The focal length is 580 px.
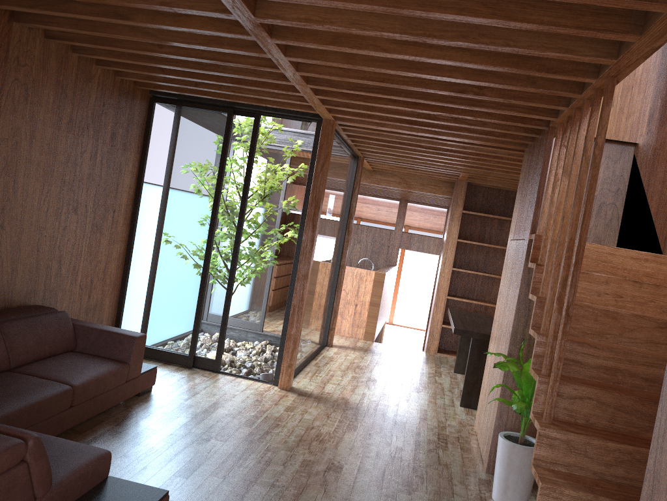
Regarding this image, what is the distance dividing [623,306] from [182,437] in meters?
2.72

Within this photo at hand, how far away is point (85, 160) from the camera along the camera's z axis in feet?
14.1

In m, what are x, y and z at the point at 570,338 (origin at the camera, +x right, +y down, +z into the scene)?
(1.18, 0.44, 3.00)

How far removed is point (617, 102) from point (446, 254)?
2.88m

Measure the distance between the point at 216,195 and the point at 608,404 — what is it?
136 inches

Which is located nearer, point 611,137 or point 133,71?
point 133,71

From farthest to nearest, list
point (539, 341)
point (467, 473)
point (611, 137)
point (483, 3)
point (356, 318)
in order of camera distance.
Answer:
point (356, 318)
point (611, 137)
point (467, 473)
point (539, 341)
point (483, 3)

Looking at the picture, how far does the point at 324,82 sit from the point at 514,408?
2.28m

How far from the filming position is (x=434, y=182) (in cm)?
798

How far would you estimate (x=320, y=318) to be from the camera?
6354mm

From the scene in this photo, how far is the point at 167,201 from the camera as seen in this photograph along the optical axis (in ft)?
16.6

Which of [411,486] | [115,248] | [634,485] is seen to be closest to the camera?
[634,485]

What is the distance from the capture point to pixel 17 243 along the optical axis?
374 cm

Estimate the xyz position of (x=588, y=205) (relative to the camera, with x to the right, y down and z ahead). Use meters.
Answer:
(1.11, -0.22, 2.61)

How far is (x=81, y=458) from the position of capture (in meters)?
2.38

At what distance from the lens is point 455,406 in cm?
529

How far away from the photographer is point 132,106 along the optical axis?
4.80 metres

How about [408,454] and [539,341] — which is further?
[408,454]

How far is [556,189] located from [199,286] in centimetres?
305

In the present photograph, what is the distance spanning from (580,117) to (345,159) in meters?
3.23

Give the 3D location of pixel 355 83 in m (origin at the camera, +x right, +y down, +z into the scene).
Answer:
(0.08, -1.08, 3.66)

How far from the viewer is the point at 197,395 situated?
4360 millimetres

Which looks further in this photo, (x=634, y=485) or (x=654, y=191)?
(x=654, y=191)
